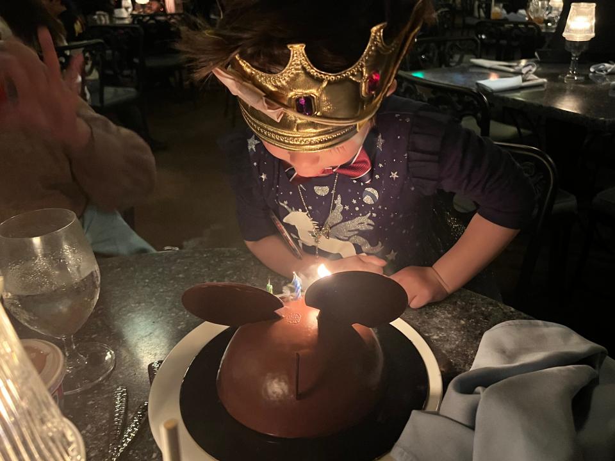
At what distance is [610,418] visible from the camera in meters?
0.47

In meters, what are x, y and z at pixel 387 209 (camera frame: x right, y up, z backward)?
(0.16, 0.04, -1.01)

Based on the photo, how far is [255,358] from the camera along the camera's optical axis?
518 millimetres

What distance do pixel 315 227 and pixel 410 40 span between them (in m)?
0.44

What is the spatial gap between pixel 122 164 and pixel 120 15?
478cm

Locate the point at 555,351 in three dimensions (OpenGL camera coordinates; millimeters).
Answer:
(265, -129, -553)

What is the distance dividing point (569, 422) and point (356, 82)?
1.58 ft

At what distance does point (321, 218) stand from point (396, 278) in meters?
0.27

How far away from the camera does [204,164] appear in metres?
3.66

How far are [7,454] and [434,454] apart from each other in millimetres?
354

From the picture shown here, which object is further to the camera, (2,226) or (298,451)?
(2,226)

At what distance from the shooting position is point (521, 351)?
585mm

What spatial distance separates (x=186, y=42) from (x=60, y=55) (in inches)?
85.2

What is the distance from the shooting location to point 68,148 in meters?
1.08

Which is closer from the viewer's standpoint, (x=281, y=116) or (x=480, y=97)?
(x=281, y=116)

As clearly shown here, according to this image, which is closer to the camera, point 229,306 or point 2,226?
point 229,306

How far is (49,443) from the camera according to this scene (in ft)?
1.31

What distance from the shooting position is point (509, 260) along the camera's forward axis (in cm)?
238

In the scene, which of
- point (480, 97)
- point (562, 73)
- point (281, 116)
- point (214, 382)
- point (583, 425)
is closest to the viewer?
point (583, 425)

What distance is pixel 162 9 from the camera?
557 cm

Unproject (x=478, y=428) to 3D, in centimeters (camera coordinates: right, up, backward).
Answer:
(16, -18, -47)

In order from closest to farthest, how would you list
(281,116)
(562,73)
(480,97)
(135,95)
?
1. (281,116)
2. (480,97)
3. (562,73)
4. (135,95)

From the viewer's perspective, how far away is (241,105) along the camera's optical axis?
2.59 feet
